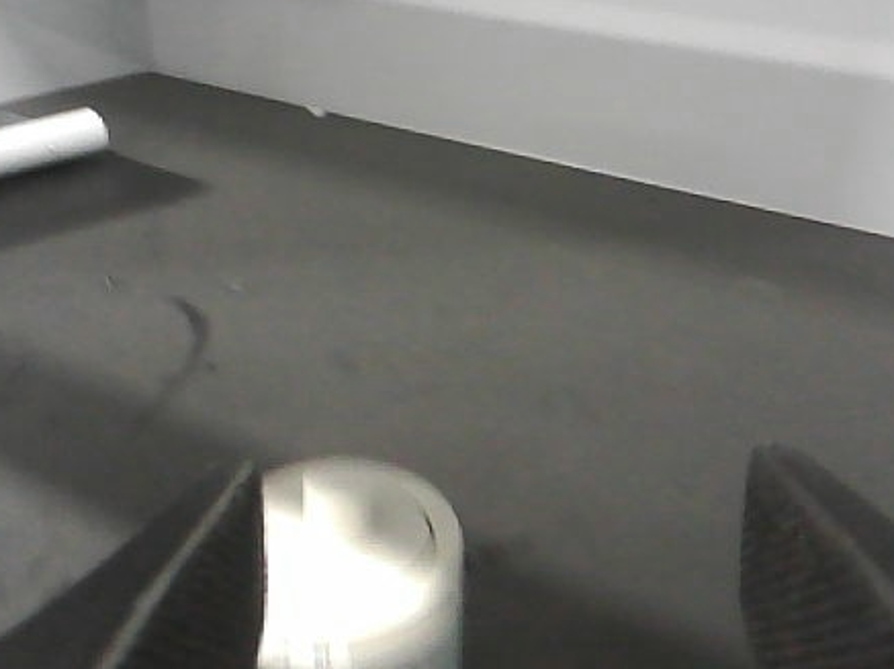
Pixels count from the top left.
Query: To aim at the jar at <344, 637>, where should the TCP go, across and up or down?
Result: The move is 43 mm left and 135 mm down.
